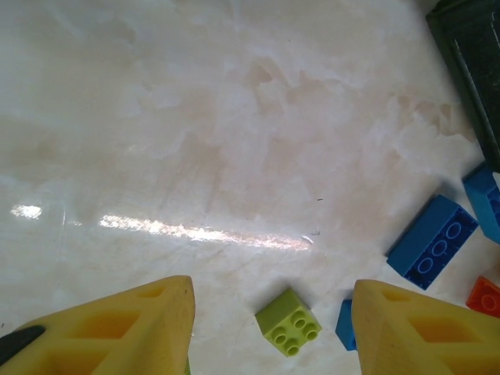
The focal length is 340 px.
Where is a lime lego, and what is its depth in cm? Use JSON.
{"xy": [288, 321], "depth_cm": 22.1}
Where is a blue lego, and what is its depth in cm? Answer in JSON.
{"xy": [431, 242], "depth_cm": 23.5}
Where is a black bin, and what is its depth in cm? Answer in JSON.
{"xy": [472, 54], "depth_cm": 17.9}
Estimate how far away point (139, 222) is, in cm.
18.6
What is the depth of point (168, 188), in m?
0.18
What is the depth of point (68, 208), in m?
0.17
